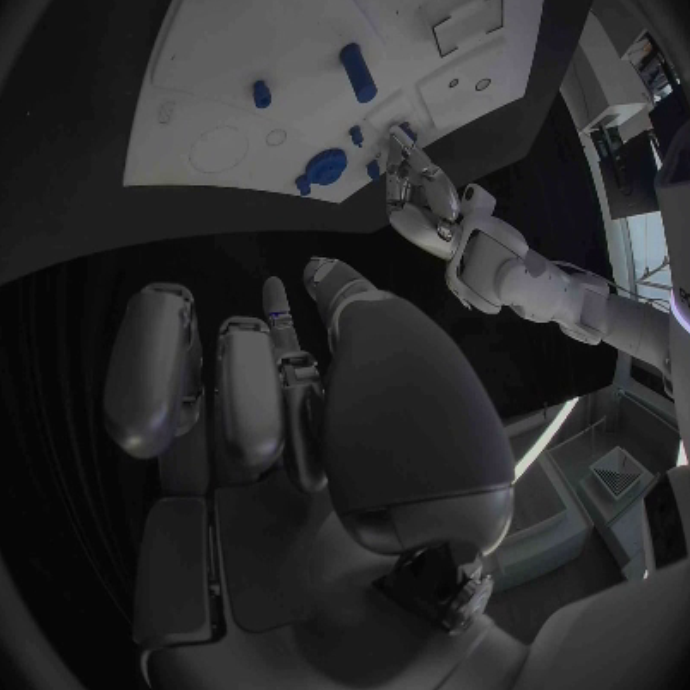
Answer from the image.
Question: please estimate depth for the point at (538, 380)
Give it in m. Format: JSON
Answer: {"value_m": 0.986}

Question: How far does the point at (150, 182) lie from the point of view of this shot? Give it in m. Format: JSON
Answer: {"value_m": 0.157}

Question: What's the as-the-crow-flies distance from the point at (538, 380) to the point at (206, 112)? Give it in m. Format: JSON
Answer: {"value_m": 1.463}

